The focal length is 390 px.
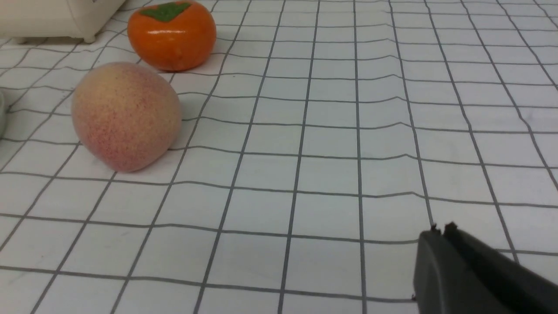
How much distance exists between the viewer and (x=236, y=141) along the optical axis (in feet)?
1.097

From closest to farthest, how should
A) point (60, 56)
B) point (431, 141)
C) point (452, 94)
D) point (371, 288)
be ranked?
point (371, 288) < point (431, 141) < point (452, 94) < point (60, 56)

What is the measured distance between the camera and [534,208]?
271mm

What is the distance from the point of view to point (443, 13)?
0.495 metres

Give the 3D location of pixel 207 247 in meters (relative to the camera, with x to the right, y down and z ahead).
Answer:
(-0.052, 0.054, 0.257)

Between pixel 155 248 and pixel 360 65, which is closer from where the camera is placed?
pixel 155 248

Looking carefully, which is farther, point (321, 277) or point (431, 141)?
point (431, 141)

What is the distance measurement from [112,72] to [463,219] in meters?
0.262

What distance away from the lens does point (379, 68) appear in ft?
1.344

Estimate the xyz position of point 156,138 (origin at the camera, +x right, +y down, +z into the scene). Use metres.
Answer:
(-0.096, -0.019, 0.292)

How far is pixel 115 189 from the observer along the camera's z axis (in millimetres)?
299

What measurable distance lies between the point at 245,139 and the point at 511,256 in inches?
8.28

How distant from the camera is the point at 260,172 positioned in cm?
30.6

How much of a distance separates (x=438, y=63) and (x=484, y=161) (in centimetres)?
15.0

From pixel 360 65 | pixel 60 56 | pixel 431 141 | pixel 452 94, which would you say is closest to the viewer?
pixel 431 141

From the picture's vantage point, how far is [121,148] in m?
0.280

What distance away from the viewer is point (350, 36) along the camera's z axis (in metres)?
0.462

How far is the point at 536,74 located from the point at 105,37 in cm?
47.5

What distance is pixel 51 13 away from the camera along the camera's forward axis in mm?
432

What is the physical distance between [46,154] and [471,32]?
1.486ft

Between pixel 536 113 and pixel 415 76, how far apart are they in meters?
0.112

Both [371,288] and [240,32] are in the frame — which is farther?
[240,32]

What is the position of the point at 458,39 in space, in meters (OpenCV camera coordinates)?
(0.192, -0.140, 0.447)
